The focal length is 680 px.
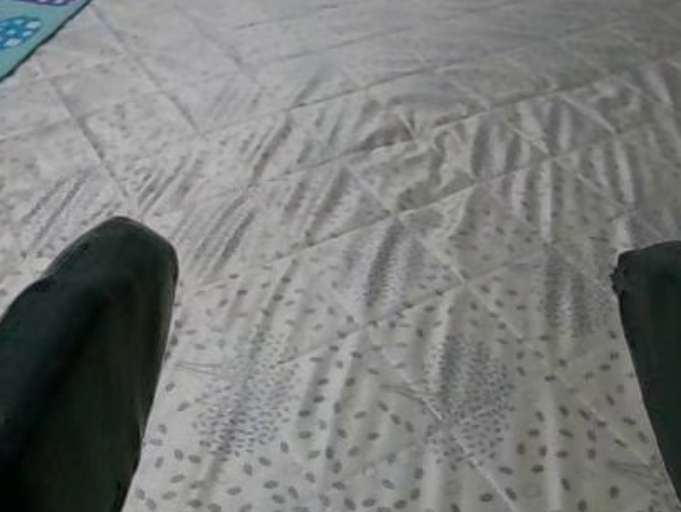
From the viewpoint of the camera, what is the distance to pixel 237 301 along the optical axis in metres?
0.546

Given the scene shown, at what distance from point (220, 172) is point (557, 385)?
361 millimetres

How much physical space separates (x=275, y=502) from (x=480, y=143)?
16.83 inches

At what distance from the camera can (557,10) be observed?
0.931 m

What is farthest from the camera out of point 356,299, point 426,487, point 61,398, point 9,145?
point 9,145

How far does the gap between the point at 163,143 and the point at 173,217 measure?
11.3cm

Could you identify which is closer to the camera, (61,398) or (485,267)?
(61,398)

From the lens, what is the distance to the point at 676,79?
81.7 cm

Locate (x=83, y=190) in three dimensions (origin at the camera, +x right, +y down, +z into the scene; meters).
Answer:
(-0.240, -0.061, 0.636)

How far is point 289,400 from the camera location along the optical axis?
0.485m

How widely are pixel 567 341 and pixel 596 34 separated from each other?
52.6 cm

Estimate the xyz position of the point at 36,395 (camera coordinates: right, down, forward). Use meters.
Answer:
(-0.027, 0.012, 0.061)

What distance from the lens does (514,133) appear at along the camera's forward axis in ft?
2.371

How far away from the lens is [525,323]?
1.783 feet

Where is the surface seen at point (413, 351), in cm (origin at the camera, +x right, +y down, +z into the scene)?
(5.5, 7.2, 51.9)

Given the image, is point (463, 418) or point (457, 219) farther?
point (457, 219)

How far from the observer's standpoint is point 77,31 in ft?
2.762

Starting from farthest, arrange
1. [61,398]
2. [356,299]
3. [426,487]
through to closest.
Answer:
[356,299], [426,487], [61,398]

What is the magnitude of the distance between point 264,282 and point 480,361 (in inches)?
7.19

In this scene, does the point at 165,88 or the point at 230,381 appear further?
the point at 165,88

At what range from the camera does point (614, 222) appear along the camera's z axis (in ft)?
2.074

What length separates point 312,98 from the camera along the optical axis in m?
0.753

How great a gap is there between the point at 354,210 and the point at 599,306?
0.738 ft
